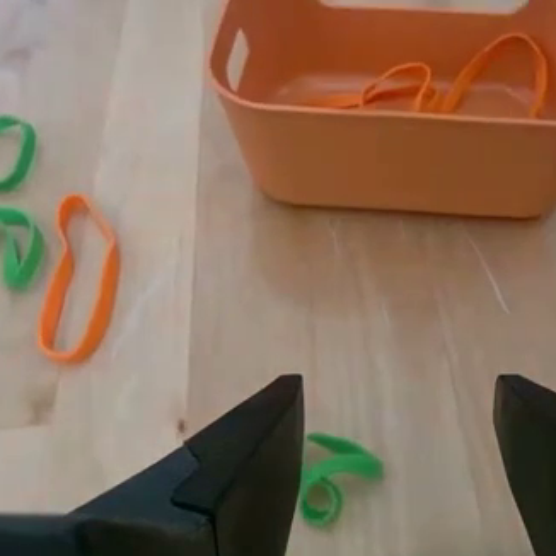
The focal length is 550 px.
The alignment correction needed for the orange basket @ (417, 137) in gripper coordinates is 12 millimetres to the right and 47 millimetres up.
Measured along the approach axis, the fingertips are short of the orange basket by 101 millimetres.
